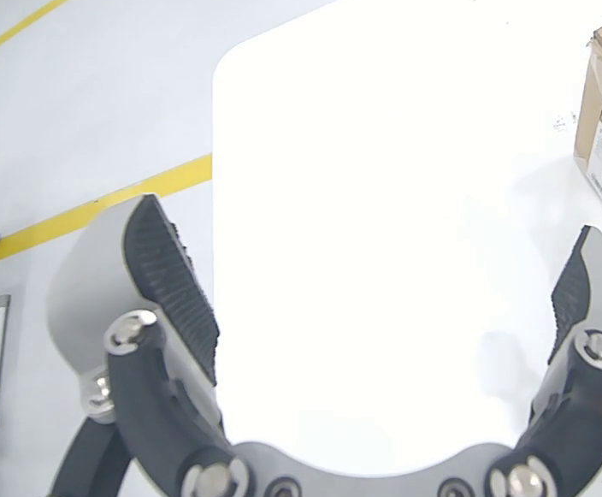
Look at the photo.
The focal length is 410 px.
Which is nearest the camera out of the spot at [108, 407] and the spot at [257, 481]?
the spot at [257, 481]

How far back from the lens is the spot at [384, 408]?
371 mm

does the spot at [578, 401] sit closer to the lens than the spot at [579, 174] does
yes

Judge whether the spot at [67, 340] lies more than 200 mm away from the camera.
no

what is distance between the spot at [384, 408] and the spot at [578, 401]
322 mm

